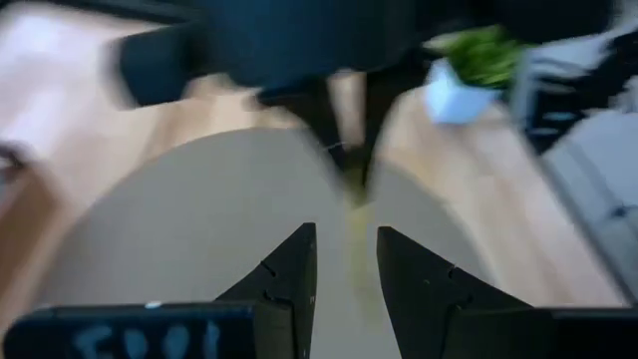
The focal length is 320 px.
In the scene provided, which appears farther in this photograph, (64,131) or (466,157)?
(466,157)

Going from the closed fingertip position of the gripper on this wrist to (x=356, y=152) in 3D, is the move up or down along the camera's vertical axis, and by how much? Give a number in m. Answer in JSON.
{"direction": "up", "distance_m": 0.034}

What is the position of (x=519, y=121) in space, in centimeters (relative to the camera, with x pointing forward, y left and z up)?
(51.2, -31.7, 9.8)

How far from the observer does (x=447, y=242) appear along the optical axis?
331 millimetres

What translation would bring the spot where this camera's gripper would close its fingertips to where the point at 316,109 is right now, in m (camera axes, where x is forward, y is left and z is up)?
(0.029, 0.012, 0.050)

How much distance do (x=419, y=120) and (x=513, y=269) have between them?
0.743ft

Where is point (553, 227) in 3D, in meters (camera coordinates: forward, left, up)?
(0.384, -0.279, -0.055)

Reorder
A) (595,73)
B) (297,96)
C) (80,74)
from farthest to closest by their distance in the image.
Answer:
(595,73), (80,74), (297,96)

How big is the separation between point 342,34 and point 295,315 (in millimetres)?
65

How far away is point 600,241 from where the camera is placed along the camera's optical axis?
0.390m

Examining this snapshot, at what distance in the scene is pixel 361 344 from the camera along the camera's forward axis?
0.819ft

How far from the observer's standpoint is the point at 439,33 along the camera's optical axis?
12.4 centimetres

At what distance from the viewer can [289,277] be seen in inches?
2.73

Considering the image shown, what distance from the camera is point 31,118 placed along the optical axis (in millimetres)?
307

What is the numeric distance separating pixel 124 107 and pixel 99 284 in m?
0.197

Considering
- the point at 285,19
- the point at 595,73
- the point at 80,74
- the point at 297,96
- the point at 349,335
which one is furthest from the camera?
the point at 595,73

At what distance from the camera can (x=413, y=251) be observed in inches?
3.34

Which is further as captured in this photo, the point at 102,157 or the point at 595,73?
the point at 595,73

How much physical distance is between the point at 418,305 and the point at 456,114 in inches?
16.99

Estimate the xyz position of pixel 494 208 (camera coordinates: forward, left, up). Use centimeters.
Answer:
(38.1, -20.5, -3.1)

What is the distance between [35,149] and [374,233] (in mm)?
321

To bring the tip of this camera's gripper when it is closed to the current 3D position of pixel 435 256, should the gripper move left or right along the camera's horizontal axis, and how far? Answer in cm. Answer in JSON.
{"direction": "right", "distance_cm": 1.9}

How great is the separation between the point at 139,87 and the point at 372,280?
23.2 centimetres

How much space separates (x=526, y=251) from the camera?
35.0 centimetres

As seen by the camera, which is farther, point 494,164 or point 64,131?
point 494,164

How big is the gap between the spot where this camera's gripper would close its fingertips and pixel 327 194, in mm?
224

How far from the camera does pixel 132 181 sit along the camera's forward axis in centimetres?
29.0
